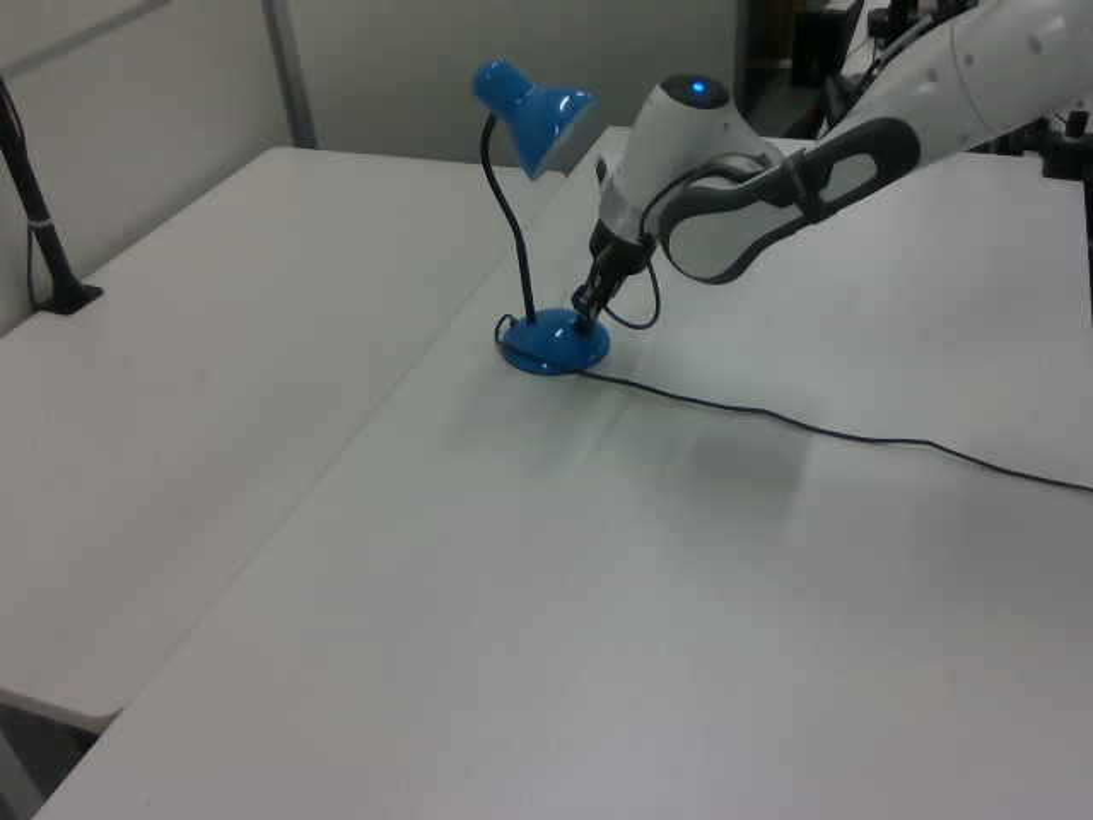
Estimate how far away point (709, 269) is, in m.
1.005
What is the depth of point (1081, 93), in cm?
85.4
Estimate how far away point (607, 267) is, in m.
1.179
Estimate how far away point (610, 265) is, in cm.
117.6
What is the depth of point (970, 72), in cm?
85.8
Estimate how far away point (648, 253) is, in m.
1.166
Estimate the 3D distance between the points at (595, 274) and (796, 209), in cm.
30.2
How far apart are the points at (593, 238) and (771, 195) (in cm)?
27.8
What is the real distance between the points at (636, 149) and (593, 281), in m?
0.182
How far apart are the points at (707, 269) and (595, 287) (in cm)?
21.7
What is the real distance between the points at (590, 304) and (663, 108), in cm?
25.3
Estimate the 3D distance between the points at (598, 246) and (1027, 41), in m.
0.485
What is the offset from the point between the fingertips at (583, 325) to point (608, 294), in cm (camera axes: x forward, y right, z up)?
-7.7, 2.7, 3.0
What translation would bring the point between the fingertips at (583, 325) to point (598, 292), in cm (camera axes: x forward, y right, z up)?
-9.0, 1.5, 3.0
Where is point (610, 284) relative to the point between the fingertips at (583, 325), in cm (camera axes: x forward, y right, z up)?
-8.9, 2.9, 4.1
